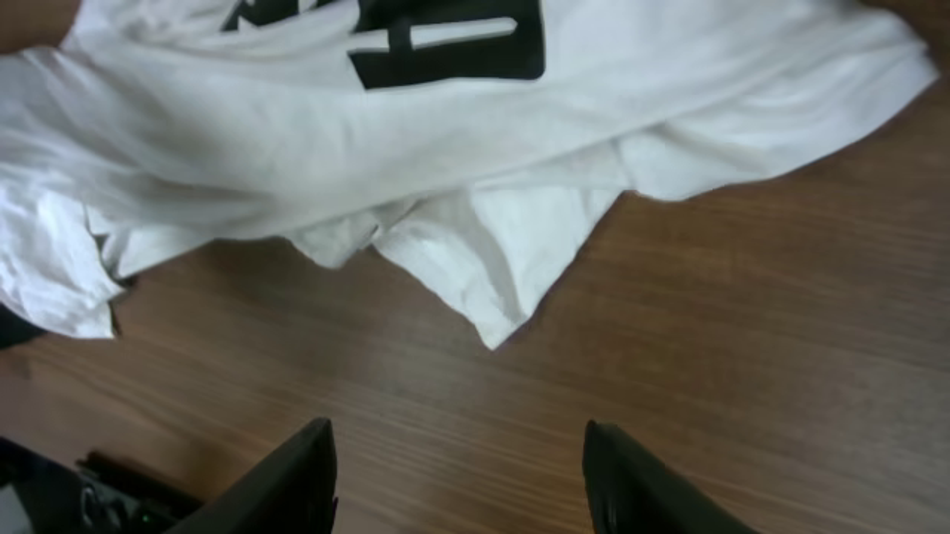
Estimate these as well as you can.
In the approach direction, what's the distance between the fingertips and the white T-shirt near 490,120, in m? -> approximately 0.175m
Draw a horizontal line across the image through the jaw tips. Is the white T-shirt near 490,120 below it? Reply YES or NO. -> NO
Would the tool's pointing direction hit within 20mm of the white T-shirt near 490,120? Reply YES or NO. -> NO
